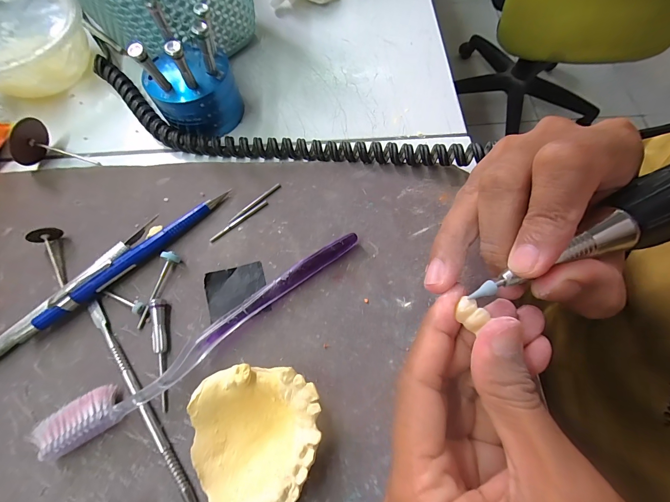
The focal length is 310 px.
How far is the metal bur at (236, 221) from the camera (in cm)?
20.0
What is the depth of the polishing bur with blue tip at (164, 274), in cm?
18.0
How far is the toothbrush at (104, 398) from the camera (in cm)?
16.7
